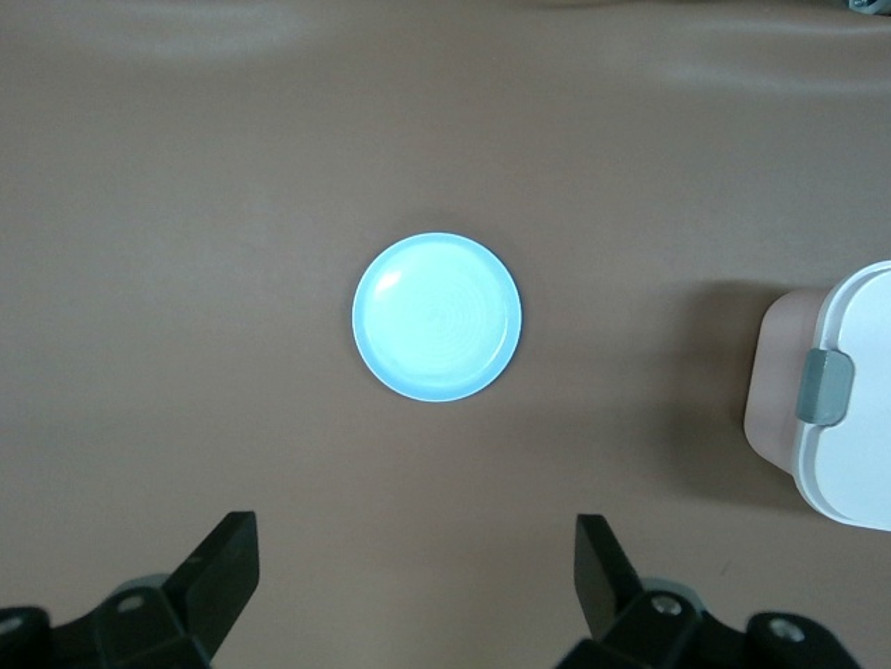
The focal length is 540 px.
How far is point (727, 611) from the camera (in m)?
0.64
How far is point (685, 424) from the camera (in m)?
0.62
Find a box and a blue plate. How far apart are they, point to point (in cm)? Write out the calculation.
Box: pixel (849, 404), depth ≈ 46.3 cm
Blue plate: pixel (436, 317), depth ≈ 60.7 cm
Gap across the image ≈ 37.1 cm
Depth gap = 60.7 − 46.3 = 14.4 cm
Straight-line distance = √(gap across the image² + depth gap²) = √(37.1² + 14.4²) = 39.8 cm
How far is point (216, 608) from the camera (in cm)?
12.6
